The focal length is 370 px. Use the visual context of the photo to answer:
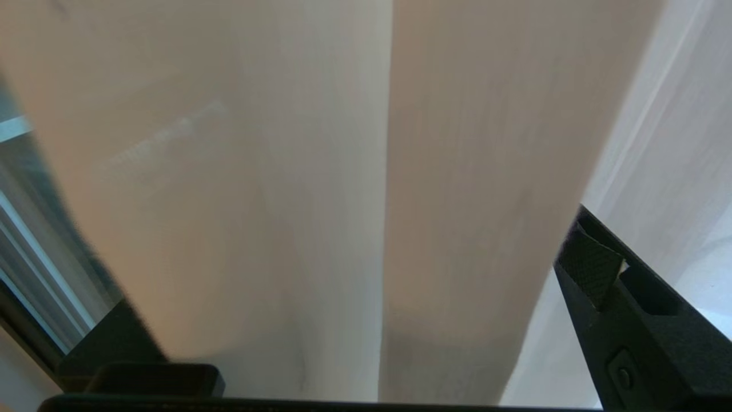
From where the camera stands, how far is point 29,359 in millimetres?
816

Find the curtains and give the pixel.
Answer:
[457,172]
